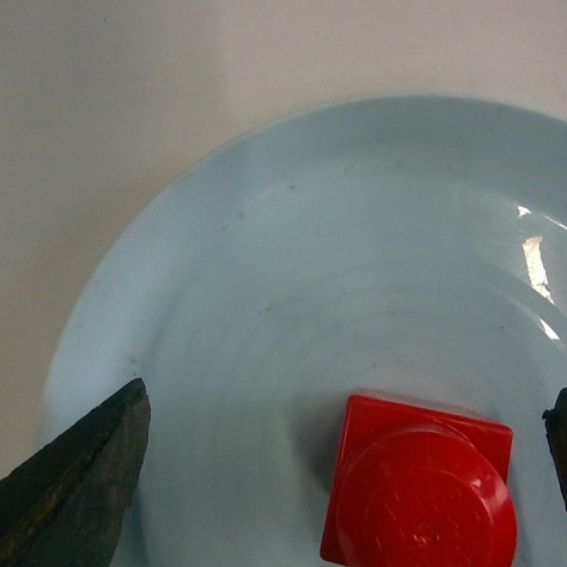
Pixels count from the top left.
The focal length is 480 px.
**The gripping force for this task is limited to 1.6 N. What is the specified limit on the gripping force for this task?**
The gripping force is limited to 1.6 N.

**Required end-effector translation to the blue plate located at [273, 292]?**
I'd say 1.8cm to the left, 0.5cm up and 3.7cm forward.

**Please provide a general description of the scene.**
A pale blue plate rests on a plain, light-coloured surface. A glossy red block with a round raised top sits on the plate near the bottom of the view, and dark gripper fingers are visible at the left and right edges.

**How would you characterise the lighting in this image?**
Soft and somewhat dim, with bright reflections at right

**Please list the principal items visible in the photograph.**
A plate, a red block, and dark gripper fingers

